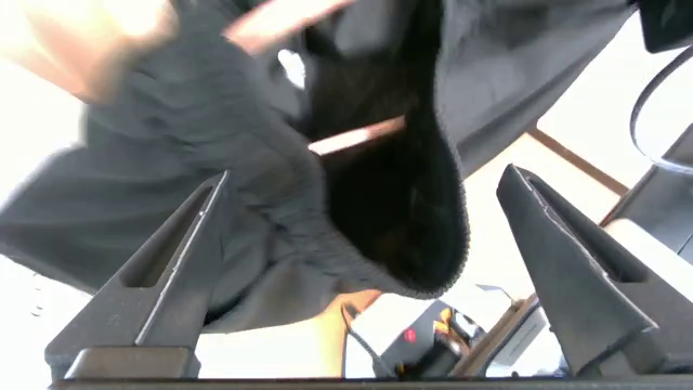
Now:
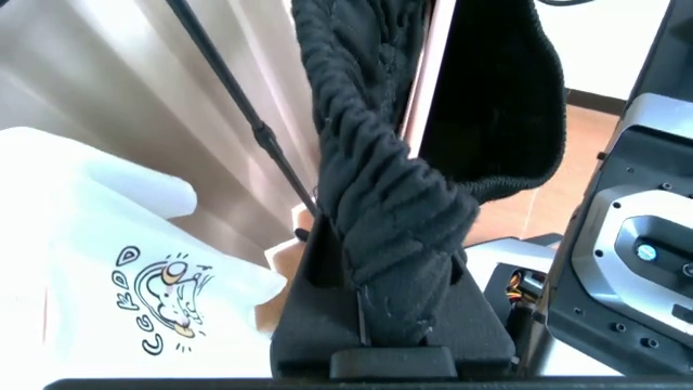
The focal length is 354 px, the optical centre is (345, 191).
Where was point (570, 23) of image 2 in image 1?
[591, 94]
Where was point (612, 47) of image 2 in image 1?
[620, 132]
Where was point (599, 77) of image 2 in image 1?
[598, 155]
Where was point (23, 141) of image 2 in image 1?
out of view
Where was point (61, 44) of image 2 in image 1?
out of view
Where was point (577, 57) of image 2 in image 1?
[585, 129]
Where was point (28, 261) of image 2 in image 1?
out of view
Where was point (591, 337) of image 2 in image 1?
out of view
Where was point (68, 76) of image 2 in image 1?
out of view
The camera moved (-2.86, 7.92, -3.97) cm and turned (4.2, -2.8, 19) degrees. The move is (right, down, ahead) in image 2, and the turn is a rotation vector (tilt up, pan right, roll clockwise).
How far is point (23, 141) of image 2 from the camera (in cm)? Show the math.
Match in image 1: out of view, so can't triangulate
Depth by eye ≈ 39.5 cm
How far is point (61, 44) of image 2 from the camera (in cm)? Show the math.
Match in image 1: out of view, so can't triangulate
Depth by eye ≈ 48.6 cm
